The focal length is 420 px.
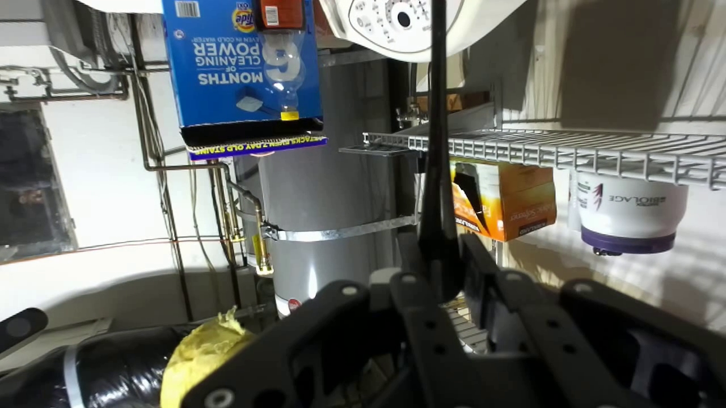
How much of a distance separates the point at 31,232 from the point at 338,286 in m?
2.63

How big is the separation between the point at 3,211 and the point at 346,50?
200.4cm

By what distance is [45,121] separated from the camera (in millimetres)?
2061

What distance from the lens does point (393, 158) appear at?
147.3cm

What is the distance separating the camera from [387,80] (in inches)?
57.87

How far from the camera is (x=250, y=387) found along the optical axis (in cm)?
8.4

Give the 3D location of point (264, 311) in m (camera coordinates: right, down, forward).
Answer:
(-0.574, 0.593, 2.350)

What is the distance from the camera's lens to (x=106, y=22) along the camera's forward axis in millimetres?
2010

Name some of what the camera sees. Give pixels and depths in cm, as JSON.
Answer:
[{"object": "utensil", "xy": [436, 142], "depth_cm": 16.0}]

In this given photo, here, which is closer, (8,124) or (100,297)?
(8,124)

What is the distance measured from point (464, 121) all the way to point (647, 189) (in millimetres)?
618

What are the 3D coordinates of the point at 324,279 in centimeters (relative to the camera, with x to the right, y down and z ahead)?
(-14.3, 24.8, 142.1)

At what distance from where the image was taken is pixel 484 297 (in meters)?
0.14

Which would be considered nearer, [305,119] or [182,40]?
[182,40]

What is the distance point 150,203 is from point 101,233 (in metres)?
0.28

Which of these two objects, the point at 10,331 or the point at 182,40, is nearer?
the point at 10,331

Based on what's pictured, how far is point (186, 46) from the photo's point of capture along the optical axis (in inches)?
31.85

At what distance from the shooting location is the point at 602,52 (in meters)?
0.75
